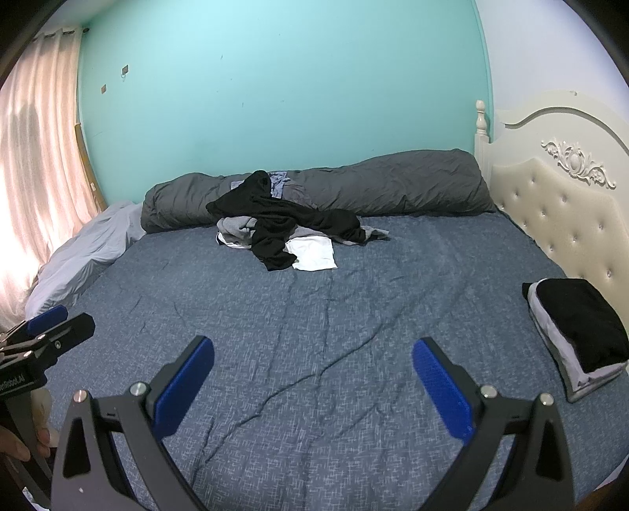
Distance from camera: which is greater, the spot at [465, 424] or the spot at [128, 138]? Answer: spot at [128, 138]
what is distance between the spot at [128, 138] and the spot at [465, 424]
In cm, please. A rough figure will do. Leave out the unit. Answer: 198
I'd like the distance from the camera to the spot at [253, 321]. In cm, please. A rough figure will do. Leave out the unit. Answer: 59
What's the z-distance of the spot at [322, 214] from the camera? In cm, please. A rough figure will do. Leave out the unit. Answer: 92
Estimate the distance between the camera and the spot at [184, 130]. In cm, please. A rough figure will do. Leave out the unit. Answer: 111
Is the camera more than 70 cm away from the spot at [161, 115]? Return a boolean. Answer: True
